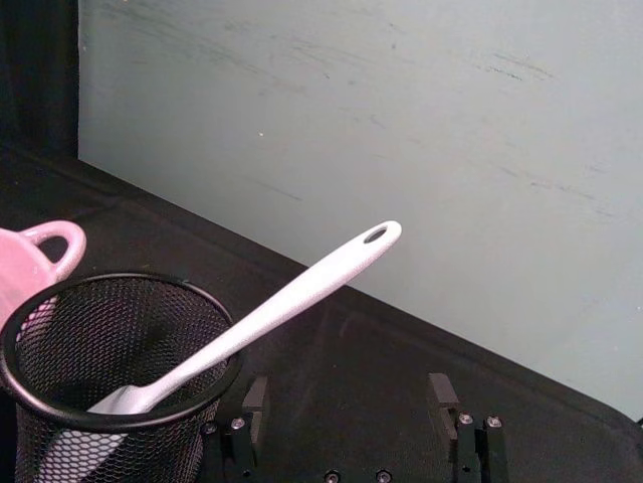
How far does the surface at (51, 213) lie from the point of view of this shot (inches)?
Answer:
15.1 inches
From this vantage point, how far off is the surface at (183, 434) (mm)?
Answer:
150 millimetres
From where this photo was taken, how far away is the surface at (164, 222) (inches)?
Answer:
16.7 inches
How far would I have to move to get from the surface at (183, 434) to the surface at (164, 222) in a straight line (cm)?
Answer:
31.2 centimetres
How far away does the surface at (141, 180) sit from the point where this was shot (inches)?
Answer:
34.0 inches
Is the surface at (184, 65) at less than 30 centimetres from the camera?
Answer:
no
